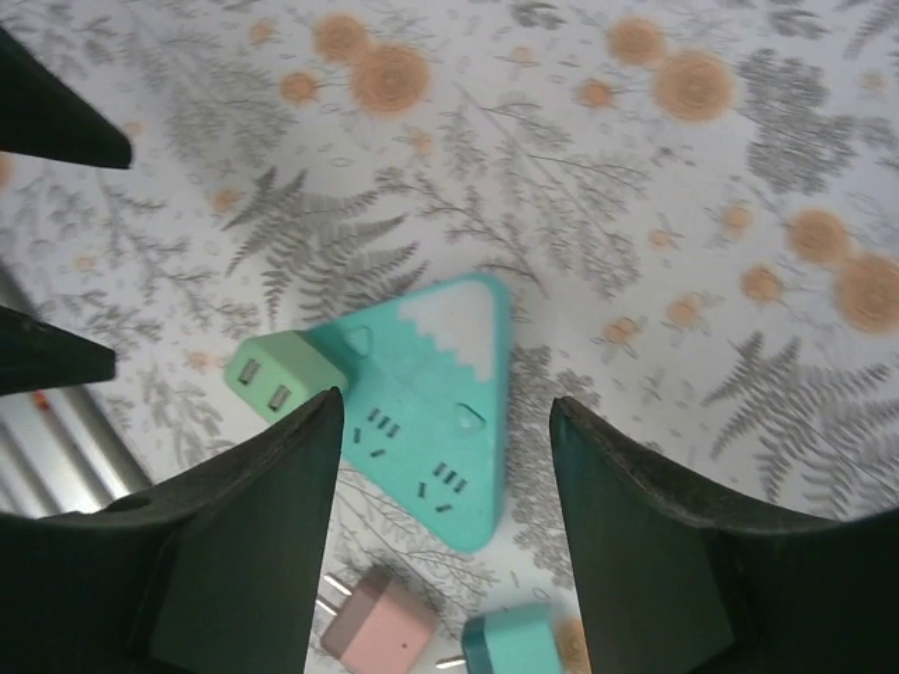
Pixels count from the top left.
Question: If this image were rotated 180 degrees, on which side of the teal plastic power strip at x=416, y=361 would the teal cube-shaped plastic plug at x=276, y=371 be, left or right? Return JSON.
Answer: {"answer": "right"}

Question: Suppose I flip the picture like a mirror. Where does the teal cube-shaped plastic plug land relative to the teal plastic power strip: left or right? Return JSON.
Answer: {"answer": "right"}

